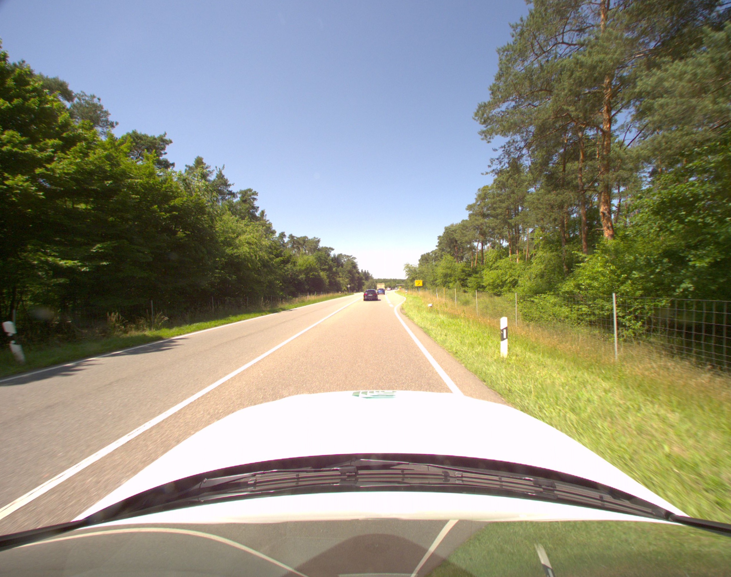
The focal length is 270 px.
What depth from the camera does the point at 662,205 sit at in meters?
7.48

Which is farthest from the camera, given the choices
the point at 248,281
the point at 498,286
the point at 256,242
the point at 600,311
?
the point at 498,286

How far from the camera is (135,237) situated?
12601 mm

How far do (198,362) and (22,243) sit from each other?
11557 mm

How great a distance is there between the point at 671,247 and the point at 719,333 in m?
8.19

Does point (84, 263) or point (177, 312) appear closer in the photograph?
point (84, 263)

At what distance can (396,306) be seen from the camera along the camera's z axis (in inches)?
934

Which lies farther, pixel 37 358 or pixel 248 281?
pixel 248 281

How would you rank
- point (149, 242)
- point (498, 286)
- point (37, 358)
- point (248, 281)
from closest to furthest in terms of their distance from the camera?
point (37, 358)
point (149, 242)
point (248, 281)
point (498, 286)

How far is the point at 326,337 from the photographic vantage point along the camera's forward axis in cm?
873

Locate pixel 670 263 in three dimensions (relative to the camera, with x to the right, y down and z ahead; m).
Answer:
(7.80, -0.60, 7.11)

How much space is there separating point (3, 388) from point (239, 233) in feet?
88.0

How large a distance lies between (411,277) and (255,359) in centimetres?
6587

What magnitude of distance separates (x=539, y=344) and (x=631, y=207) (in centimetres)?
448

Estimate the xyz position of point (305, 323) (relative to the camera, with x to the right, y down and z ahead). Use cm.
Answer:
(-298, 164, 1248)

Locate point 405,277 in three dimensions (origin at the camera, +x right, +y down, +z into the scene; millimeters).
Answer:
(9009, -2484, 71648)

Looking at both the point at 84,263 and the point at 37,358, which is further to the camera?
the point at 84,263

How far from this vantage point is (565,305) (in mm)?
14014

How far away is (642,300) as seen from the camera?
10.8 m

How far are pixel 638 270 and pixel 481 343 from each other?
477 cm

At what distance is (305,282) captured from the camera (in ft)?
177

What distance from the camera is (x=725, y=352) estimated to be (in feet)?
26.6

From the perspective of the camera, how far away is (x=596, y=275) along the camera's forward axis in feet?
33.8
